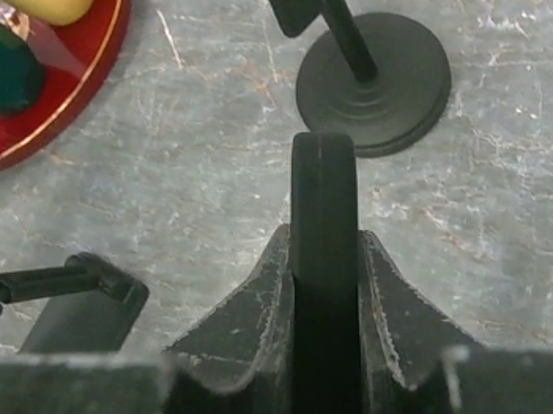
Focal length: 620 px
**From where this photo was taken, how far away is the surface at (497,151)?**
39.3cm

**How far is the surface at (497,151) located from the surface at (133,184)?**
27.5cm

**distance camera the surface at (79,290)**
43.1cm

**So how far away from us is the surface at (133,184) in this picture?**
49.2cm

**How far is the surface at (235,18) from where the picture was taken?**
50.5cm

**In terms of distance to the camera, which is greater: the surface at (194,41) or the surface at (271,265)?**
The surface at (194,41)

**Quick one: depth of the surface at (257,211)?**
44.6cm

